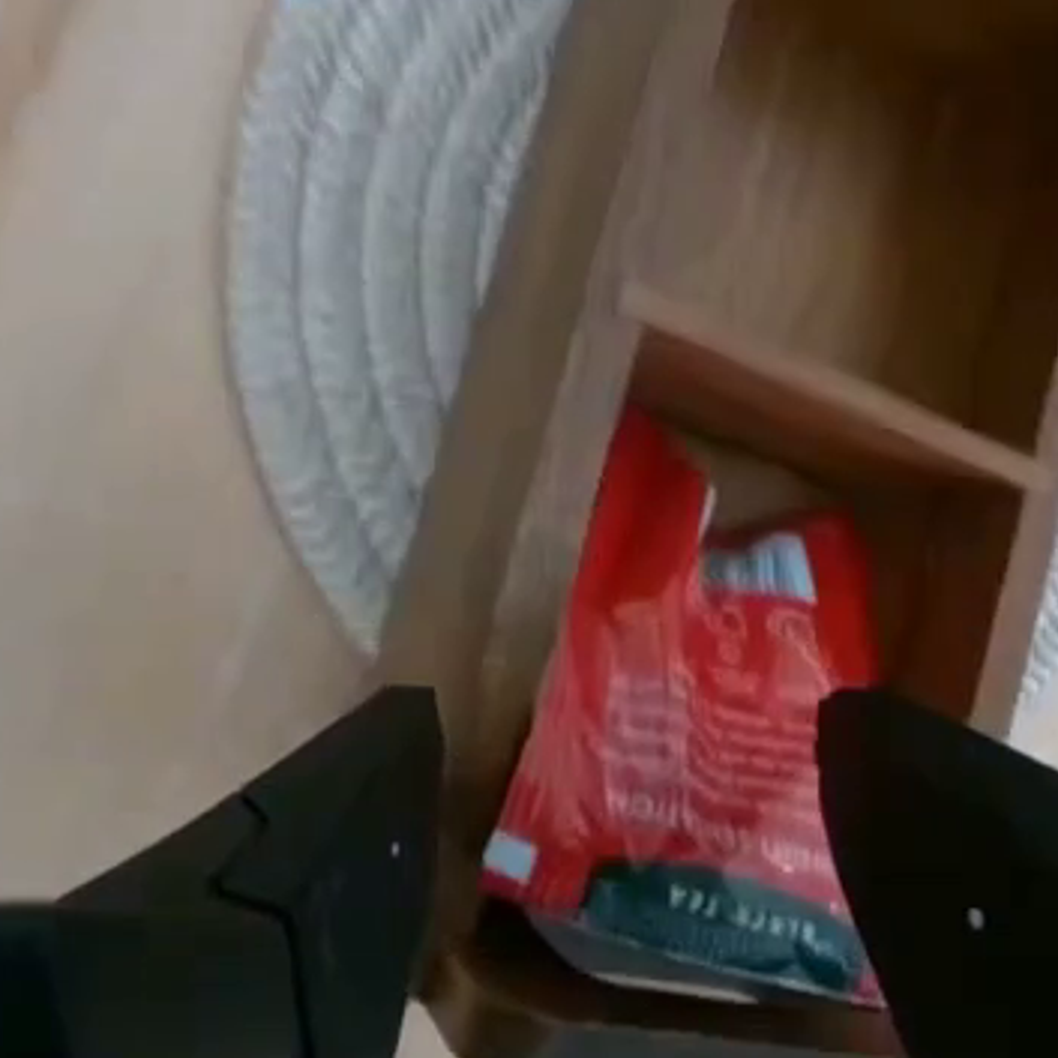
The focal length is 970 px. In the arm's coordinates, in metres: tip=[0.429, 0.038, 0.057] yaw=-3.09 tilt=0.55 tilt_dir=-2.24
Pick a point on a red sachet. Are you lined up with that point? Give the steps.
Red sachet: pixel (696, 717)
Going straight down, the gripper lands at: (589, 695)
Error right in the image ≈ 0.016 m
Error up in the image ≈ -0.004 m
Image right, in the arm's axes = (cos(yaw), sin(yaw)) = (cos(-3.09), sin(-3.09)) = (-0.999, -0.052)
Image up, in the arm's axes = (-sin(yaw), cos(yaw)) = (0.052, -0.999)
Move = error right × image right + error up × image up = 0.016 × (-0.999, -0.052) + (-0.004) × (0.052, -0.999) = (-0.016, 0.003) m
New position = tip + move = (0.429, 0.038) + (-0.016, 0.003) = (0.413, 0.041) m
Distance to move = √((-0.016)² + 0.003²) = 0.016 m
Lined up (within 0.02 m)? 0.016 < 0.02, so yes
